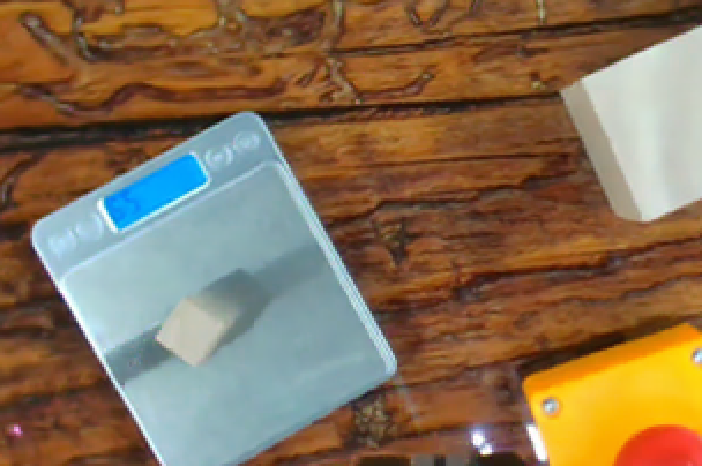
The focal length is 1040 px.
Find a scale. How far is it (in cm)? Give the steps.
Location: (195, 234)
Opposite edges: (139, 167), (289, 434)
Size in the image = √((289 - 139)² + (434 - 167)²) = 306 px
Actual size ≈ 12.1 cm
Depth = focal length · actual size / size in the image = 1040 · 12.1 / 306 = 41.1 cm
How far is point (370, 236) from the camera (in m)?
0.419
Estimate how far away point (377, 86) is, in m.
0.418
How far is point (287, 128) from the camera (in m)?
0.417
